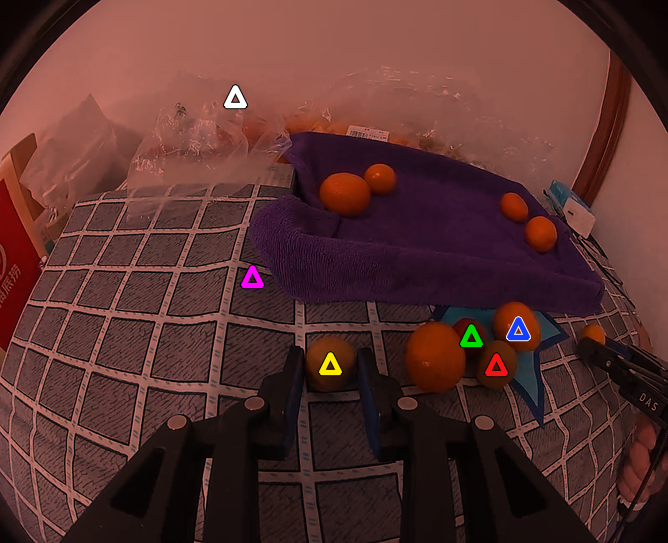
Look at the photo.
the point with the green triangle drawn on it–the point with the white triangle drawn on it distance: 352 mm
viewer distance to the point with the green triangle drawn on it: 127 mm
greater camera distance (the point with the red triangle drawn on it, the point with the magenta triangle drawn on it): The point with the magenta triangle drawn on it
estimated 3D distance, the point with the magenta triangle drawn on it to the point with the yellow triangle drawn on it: 75 mm
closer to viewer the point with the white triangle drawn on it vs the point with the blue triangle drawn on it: The point with the blue triangle drawn on it
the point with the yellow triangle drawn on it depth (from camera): 106 mm
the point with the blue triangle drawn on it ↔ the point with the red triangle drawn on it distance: 35 mm
